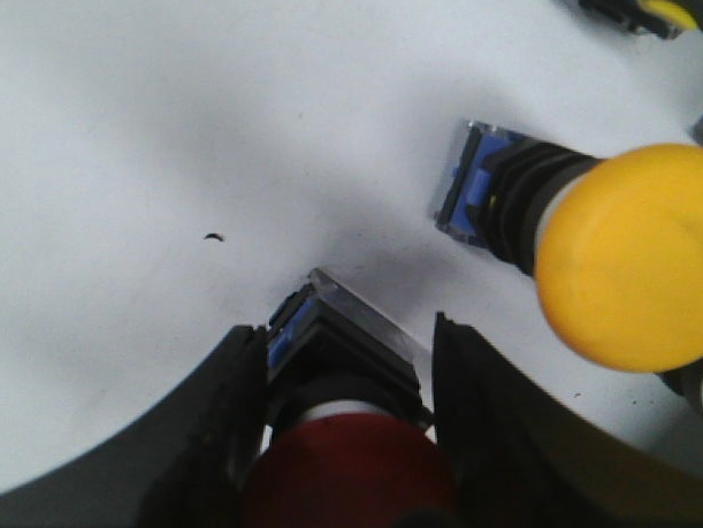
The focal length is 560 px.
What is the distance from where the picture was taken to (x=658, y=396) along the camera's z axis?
0.612ft

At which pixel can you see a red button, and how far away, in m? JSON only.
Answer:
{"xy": [350, 473], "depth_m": 0.090}

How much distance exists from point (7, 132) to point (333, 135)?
84mm

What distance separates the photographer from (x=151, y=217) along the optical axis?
15.4cm

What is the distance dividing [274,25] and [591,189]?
0.308 feet

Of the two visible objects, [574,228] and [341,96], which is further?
[341,96]

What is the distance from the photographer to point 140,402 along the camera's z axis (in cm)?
17.1

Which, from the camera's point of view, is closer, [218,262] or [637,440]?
[218,262]

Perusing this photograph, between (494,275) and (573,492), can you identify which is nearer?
(573,492)

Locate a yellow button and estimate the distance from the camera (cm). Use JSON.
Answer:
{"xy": [624, 253], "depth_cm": 8.7}

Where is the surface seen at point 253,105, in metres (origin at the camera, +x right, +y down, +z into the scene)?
(-0.026, -0.042, 0.148)

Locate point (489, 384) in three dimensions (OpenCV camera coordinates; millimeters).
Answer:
(23, 20, 97)

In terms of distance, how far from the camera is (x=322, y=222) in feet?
0.52

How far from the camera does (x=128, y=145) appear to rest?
14.8 centimetres

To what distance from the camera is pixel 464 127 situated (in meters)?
0.15

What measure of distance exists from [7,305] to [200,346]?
0.05 metres

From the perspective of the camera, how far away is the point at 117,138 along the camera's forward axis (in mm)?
147

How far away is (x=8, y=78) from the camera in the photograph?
0.461ft

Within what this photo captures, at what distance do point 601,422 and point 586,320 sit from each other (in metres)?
0.12
